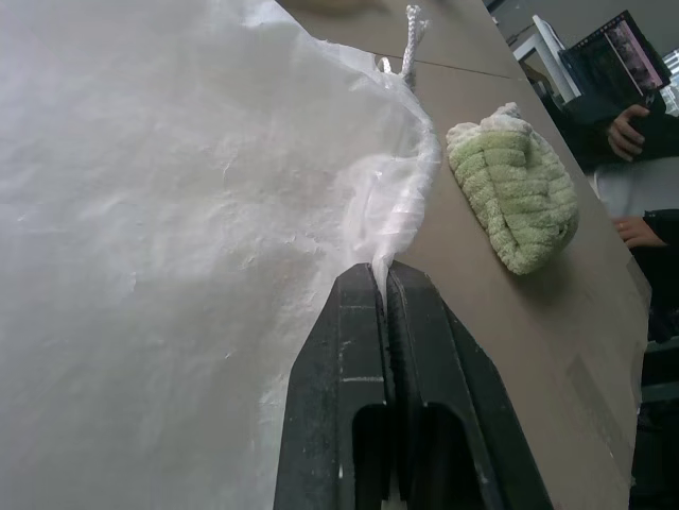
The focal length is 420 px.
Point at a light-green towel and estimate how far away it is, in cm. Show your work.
Location: (512, 177)
Opposite edges: (482, 120), (554, 254)
Span in the image = sqrt((554 - 482)**2 + (254 - 120)**2) = 152 px
Physical span ~ 11.0 cm
Distance from the camera = focal length * physical span / span in the image = 420 * 11.0 / 152 = 30.4 cm
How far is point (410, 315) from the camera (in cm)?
7.1
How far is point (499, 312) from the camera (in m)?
0.28
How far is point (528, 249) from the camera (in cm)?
29.5
